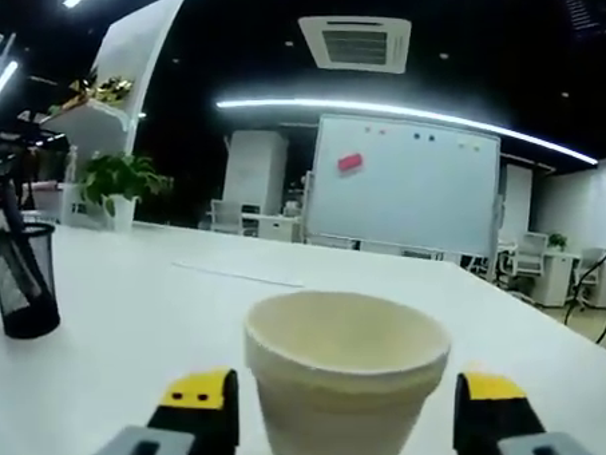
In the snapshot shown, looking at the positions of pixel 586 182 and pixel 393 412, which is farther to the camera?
pixel 586 182

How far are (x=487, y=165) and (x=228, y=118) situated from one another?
5.421 meters

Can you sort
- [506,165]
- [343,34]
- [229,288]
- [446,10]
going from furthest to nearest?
[506,165] > [343,34] > [446,10] > [229,288]

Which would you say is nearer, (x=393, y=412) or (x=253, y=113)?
(x=393, y=412)

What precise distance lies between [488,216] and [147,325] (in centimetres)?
132.1

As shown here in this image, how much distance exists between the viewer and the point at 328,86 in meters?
3.529

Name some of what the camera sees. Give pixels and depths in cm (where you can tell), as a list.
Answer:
- white paper cup (343,420): 6.5 cm
- table (137,319): 26.8 cm
- pen holder (23,277)

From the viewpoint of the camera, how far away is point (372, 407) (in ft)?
0.205

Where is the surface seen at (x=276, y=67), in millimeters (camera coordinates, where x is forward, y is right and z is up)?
(3157, -407, 2009)

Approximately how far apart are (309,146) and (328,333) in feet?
20.416

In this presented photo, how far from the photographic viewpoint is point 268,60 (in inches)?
118.28

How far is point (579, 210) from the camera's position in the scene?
3128 millimetres

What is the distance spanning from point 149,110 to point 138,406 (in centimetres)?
525.7

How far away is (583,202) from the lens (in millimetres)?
3031

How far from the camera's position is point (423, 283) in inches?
22.79

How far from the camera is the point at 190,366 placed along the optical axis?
201 millimetres

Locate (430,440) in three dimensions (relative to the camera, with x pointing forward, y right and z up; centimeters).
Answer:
(12.4, 7.3, -13.3)

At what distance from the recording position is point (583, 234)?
296.1 cm
